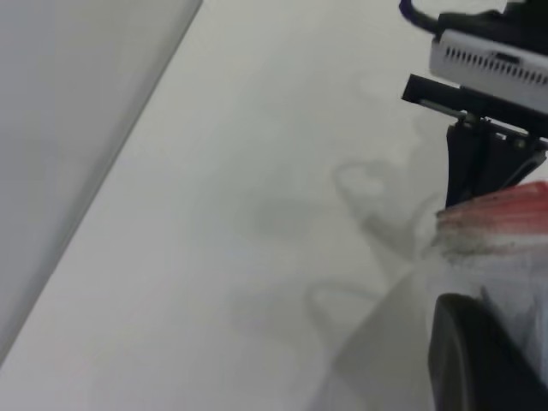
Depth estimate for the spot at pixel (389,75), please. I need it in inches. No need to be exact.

I'd estimate 23 in.

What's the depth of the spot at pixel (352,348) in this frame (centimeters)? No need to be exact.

The camera is 39 cm from the spot at pixel (352,348).

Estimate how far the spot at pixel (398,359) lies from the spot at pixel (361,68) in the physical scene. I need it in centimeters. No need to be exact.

Around 33 cm, point to point.

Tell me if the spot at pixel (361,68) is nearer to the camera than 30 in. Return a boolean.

true

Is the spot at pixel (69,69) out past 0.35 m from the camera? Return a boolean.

true

